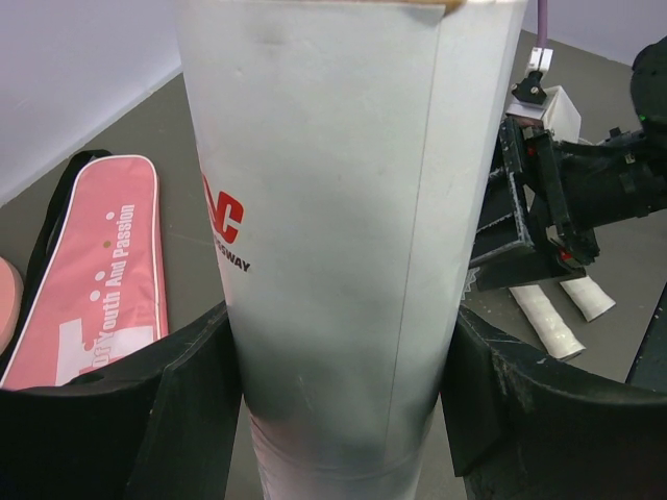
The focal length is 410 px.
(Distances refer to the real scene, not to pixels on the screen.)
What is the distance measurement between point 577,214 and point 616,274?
0.20 m

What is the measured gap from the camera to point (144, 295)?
0.42m

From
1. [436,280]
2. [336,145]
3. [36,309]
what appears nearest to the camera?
[336,145]

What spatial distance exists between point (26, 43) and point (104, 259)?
0.965ft

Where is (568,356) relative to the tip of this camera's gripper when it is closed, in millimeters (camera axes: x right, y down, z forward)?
(210, 78, 221)

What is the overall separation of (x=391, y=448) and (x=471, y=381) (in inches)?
1.23

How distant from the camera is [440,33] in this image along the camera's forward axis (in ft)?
0.19

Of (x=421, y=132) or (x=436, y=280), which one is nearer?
(x=421, y=132)

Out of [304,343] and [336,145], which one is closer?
[336,145]

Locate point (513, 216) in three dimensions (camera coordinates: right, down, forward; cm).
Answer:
(11.9, -2.4, 27.7)

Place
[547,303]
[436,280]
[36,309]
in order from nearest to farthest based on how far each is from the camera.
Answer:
[436,280] < [547,303] < [36,309]

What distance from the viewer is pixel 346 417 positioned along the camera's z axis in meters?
0.10

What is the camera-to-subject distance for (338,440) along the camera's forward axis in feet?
0.34

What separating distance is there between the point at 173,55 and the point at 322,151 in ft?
2.33

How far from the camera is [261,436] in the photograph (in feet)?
0.40

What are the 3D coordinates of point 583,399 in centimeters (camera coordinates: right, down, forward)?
(3.2, 2.0, 5.3)

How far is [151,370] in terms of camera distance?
0.264ft

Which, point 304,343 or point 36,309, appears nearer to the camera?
point 304,343

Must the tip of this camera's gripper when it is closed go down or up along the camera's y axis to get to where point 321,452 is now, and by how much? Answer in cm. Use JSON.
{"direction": "down", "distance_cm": 3.5}

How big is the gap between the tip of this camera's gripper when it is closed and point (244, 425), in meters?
0.28

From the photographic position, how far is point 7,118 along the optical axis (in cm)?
51.6

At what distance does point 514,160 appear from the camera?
0.28 metres

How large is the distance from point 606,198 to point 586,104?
1.203 ft

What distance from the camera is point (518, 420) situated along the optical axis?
72 mm

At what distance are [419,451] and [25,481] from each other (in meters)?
0.10

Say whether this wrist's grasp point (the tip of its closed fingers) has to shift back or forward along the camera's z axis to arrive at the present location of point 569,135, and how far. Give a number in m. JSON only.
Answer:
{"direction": "forward", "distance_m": 0.194}

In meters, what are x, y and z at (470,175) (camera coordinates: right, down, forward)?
(0.025, -0.014, 0.077)
